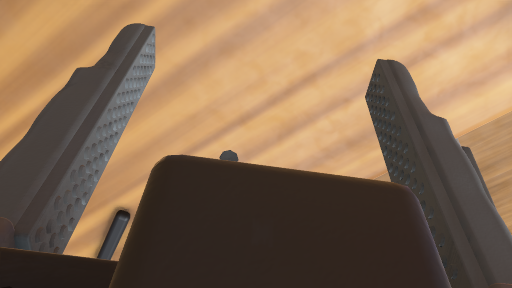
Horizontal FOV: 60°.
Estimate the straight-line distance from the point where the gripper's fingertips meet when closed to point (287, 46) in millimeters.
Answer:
256

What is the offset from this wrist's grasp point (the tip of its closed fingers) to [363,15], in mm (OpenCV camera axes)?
(92, -83, 227)

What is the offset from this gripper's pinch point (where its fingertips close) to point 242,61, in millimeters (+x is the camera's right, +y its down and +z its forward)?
(-16, -48, 258)

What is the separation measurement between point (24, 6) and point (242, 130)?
0.768ft

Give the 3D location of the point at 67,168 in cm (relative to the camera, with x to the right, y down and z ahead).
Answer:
(-4.0, 0.5, 9.4)

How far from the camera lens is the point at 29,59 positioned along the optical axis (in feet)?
1.418

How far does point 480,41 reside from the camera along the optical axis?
40.3 centimetres

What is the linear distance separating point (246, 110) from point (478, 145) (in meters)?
1.197

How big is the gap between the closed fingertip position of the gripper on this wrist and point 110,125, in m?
0.069

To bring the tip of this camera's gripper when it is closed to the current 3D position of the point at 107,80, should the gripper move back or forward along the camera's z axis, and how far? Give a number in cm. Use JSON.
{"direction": "back", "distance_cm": 4.3}

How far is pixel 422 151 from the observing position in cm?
11.7

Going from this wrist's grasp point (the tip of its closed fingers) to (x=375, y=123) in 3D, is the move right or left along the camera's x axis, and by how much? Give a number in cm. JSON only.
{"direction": "right", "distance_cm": 3.8}

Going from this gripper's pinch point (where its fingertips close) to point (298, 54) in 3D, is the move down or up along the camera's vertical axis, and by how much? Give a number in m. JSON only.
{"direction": "up", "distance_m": 0.054}

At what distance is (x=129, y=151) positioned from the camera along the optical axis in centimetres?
49.4

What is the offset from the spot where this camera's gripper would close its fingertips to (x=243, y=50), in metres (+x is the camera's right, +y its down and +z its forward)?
(-0.015, -0.058, 0.252)

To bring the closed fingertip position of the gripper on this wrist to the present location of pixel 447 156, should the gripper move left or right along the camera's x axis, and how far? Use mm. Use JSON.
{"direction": "right", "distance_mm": 46}

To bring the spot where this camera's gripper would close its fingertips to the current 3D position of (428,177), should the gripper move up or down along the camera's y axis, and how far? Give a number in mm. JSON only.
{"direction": "down", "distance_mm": 38}

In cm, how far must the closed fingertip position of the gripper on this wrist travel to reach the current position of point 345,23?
25.7

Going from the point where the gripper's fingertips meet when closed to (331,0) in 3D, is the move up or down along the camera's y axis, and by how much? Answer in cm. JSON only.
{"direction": "up", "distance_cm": 9.5}

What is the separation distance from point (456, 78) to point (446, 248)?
37.4cm
